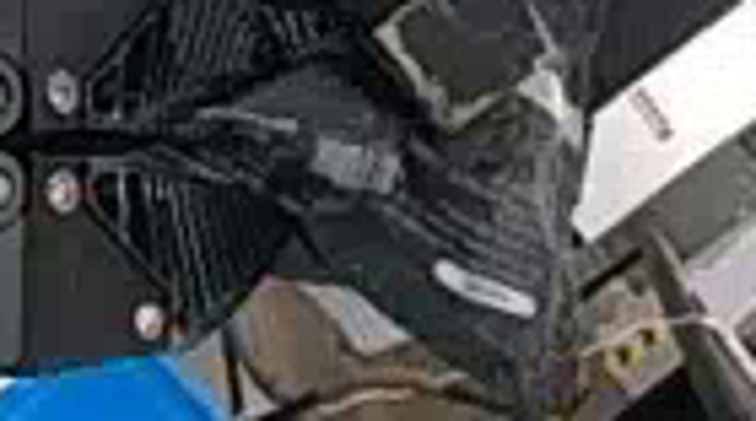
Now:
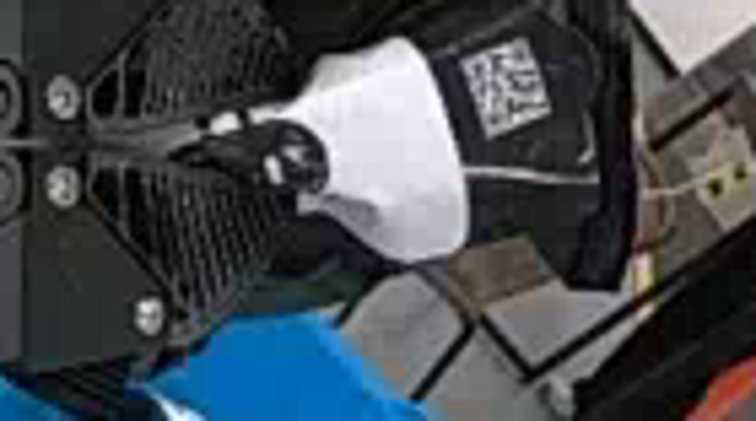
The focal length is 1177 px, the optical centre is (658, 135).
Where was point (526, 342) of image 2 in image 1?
out of view
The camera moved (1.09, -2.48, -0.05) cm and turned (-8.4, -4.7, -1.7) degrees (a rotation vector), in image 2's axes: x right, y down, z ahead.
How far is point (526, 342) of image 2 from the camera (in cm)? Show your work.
Same point in image 1: out of view, so can't triangulate
Depth ≈ 334.5 cm
